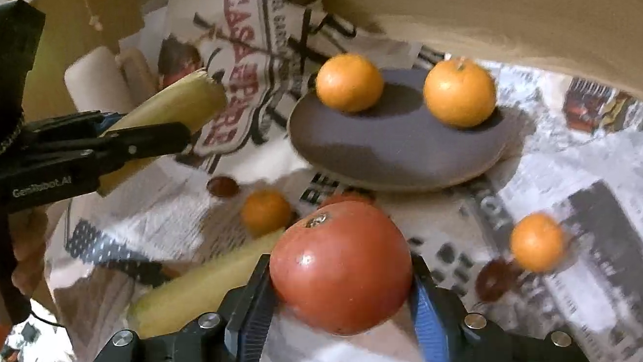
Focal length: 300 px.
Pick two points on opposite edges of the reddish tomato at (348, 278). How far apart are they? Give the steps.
True size ≈ 4.2 cm
Opposite edges: (312, 213), (374, 325)
Apparent size = sqrt((374 - 312)^2 + (325 - 213)^2) = 128 px
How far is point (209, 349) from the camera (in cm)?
6.5
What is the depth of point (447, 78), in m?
0.23
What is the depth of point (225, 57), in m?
0.35
